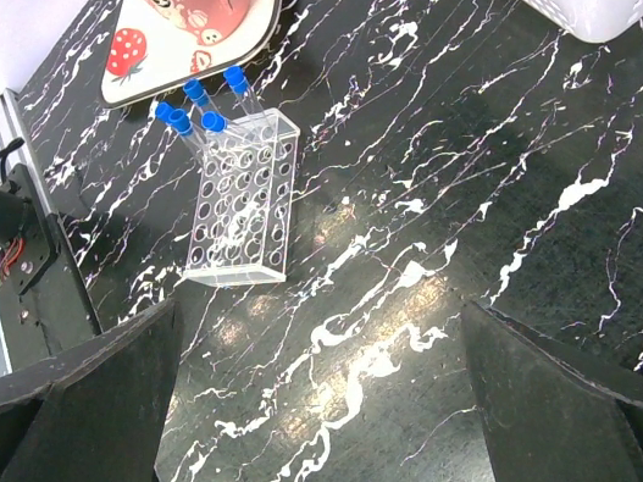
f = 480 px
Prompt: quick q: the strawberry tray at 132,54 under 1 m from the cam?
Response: Yep

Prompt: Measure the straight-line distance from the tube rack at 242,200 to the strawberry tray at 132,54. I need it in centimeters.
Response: Around 29.8 cm

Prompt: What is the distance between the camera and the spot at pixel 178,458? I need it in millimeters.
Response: Around 365 mm

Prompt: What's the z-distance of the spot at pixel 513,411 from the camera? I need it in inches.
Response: Around 4.2 in

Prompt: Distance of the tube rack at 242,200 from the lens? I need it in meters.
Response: Around 0.412 m

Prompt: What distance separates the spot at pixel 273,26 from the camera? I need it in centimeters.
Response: Around 44.0 cm

